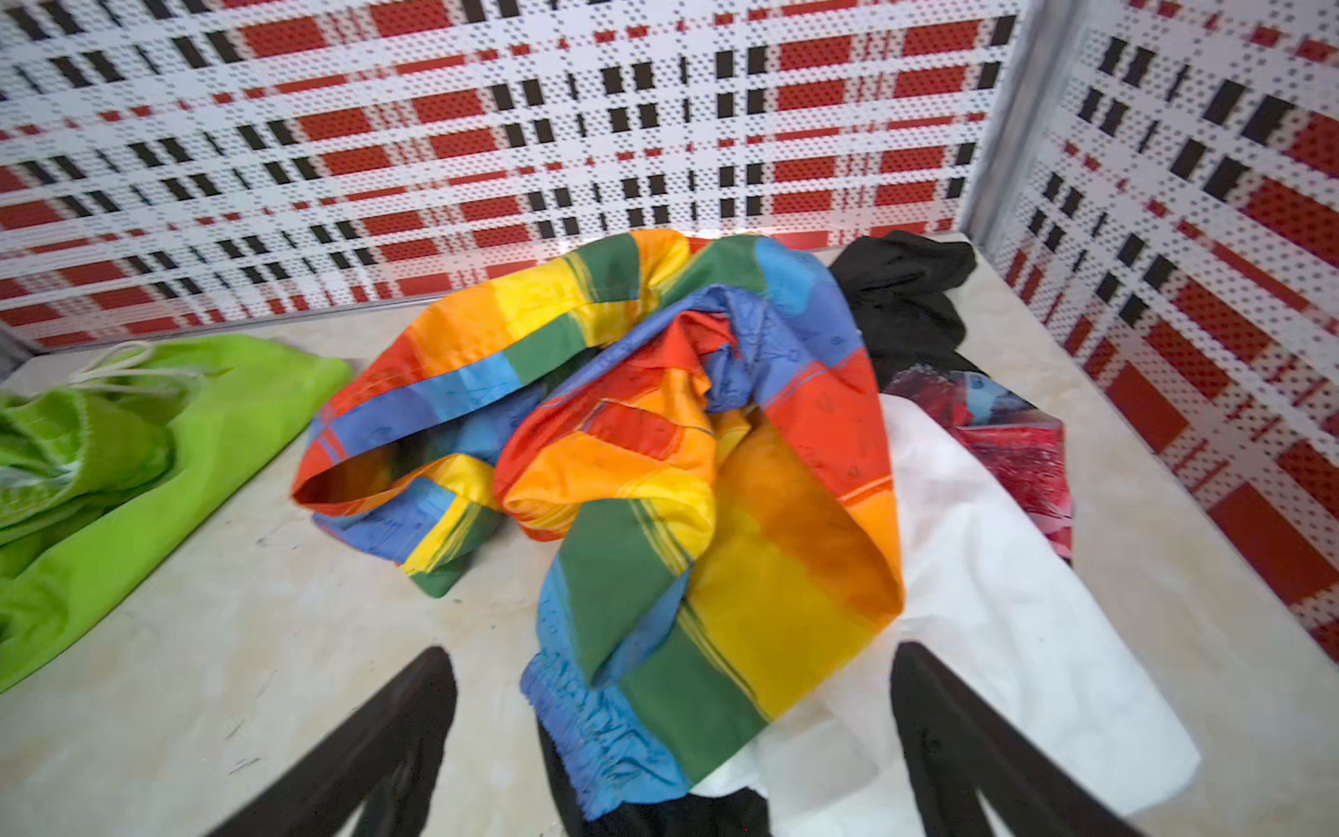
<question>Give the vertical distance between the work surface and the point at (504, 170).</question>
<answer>Its height is 3.9 inches.</answer>
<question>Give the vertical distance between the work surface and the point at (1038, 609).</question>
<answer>Its height is 3.1 inches.</answer>
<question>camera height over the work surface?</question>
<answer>It's 11.8 inches up.</answer>
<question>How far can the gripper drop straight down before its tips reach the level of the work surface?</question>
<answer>I'd estimate 7.7 inches.</answer>
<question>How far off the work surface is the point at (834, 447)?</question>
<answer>Its height is 5.2 inches.</answer>
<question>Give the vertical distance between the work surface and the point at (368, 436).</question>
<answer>It's 5.3 inches up.</answer>
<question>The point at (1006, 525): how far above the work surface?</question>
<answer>It's 3.6 inches up.</answer>
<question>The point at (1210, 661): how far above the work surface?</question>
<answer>Its height is 0.0 inches.</answer>
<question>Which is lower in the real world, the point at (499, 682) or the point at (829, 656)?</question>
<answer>It's the point at (499, 682).</answer>
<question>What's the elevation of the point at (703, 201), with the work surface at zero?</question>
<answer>It's 1.5 inches up.</answer>
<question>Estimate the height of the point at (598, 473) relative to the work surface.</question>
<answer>Its height is 4.6 inches.</answer>
